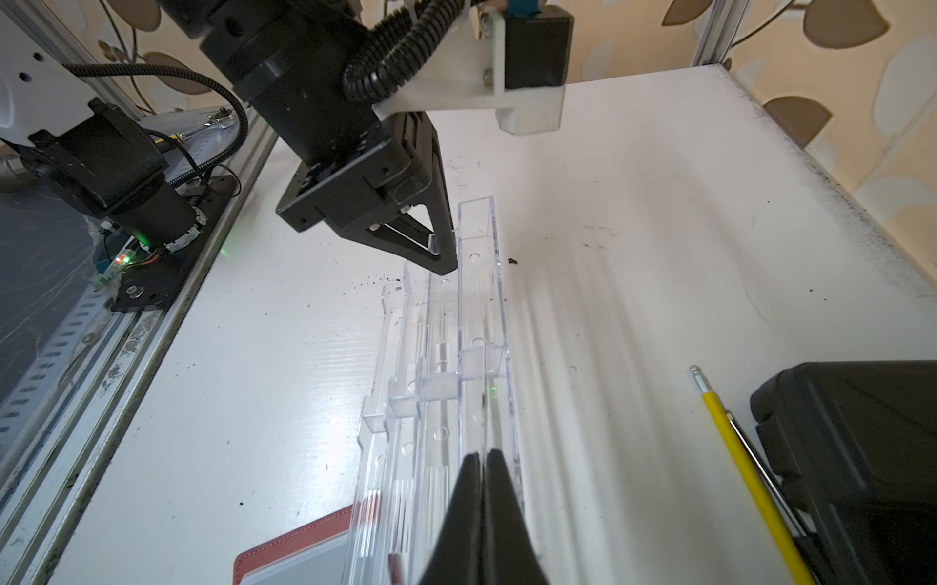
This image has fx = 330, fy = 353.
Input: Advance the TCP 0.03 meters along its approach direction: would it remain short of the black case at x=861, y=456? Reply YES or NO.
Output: YES
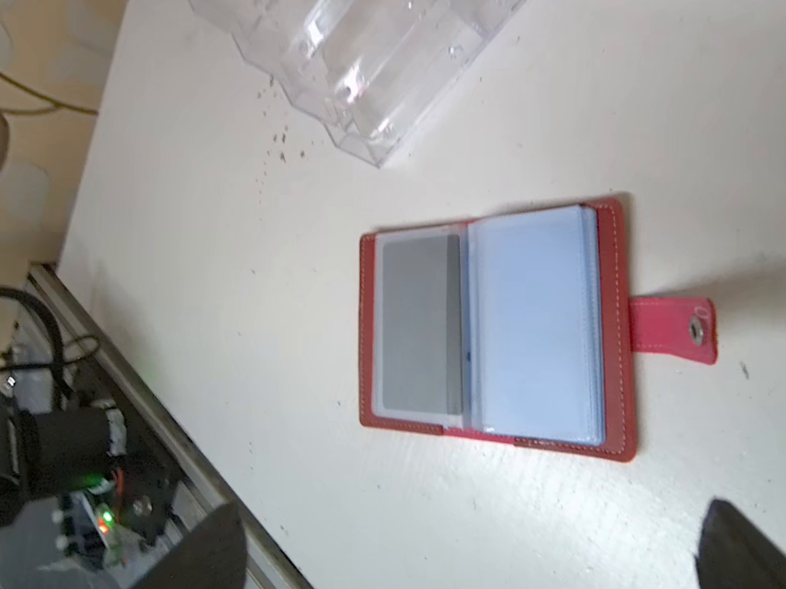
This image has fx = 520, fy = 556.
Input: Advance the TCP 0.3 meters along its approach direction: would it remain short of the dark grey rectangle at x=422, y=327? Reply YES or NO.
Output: NO
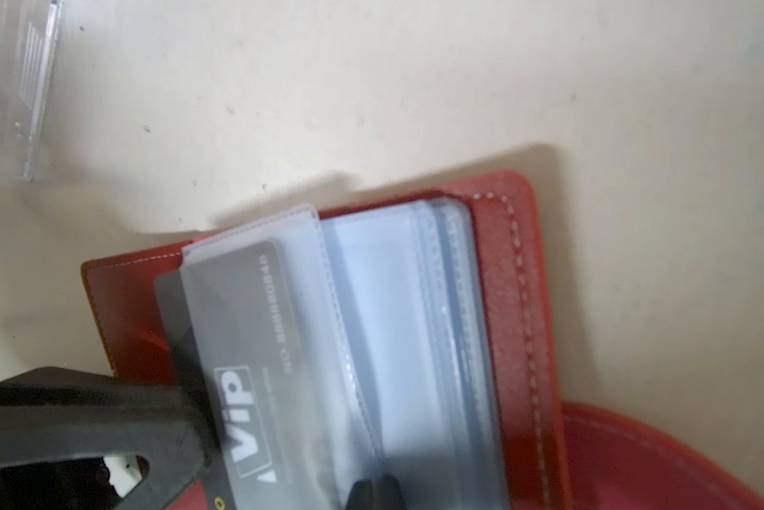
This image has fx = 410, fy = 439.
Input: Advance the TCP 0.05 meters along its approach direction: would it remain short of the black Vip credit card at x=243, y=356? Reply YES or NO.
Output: NO
